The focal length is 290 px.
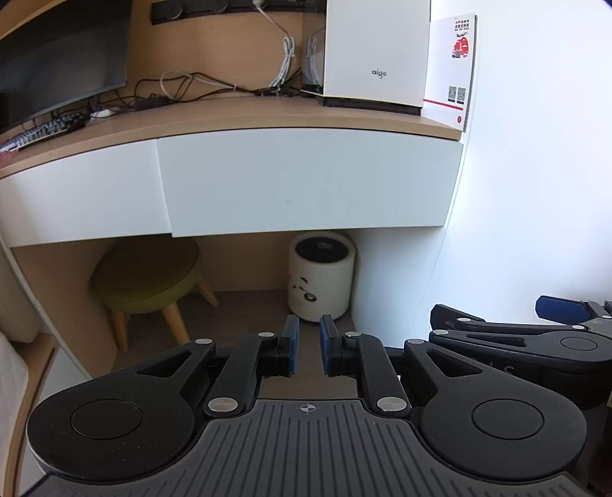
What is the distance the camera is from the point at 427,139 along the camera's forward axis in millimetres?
414

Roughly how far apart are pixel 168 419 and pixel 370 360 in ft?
0.196

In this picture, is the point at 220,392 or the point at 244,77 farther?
the point at 244,77

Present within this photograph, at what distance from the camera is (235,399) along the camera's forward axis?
61mm

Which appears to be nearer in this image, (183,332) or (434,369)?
(434,369)

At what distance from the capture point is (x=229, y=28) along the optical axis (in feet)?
2.244

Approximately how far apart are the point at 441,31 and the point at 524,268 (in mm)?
464

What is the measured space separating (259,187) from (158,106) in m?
0.616

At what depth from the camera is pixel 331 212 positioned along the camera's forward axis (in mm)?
452

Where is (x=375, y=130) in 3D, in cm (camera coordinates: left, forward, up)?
(-10.3, 40.5, 18.2)

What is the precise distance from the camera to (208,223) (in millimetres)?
435

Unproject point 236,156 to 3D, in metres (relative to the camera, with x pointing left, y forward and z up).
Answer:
(0.101, 0.376, 0.129)

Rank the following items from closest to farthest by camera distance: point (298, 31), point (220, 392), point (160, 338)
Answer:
point (220, 392)
point (298, 31)
point (160, 338)

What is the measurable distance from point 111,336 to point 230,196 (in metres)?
0.886

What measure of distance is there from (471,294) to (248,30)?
95.2 cm

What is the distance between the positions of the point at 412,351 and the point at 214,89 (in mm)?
957

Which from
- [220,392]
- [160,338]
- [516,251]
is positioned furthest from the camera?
[160,338]

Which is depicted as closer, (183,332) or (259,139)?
(259,139)

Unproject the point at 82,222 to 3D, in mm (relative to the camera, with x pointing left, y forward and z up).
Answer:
(396, 382, 46)

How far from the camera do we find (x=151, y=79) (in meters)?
0.723

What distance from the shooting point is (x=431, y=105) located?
19.29 inches

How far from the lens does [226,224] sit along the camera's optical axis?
1.447ft

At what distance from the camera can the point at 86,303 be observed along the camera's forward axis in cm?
72.8
